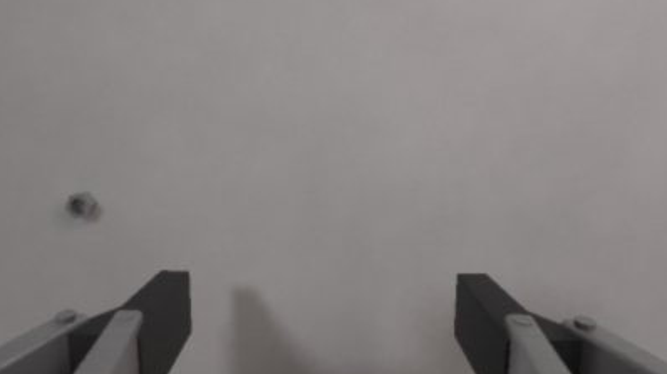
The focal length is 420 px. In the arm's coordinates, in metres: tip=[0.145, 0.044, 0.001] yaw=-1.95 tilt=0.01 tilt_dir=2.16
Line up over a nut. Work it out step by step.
Nut: pixel (76, 208)
Spot straight below the gripper: (323, 258)
Offset right in the picture: about -0.102 m
Offset up in the picture: about 0.021 m
Picture right, in the arm's axes = (cos(yaw), sin(yaw)) = (cos(-1.95), sin(-1.95)) = (-0.370, -0.929)
Picture up, in the arm's axes = (-sin(yaw), cos(yaw)) = (0.929, -0.370)
Move = offset right * picture right + offset up * picture up = -0.102 * (-0.370, -0.929) + 0.021 * (0.929, -0.370) = (0.057, 0.087) m
Goal = tip + move = (0.145, 0.044) + (0.057, 0.087) = (0.202, 0.131) m
Distance to move = sqrt(0.057^2 + 0.087^2) = 0.104 m
Lined up already (within 0.02 m)? 0.104 >= 0.02, so no
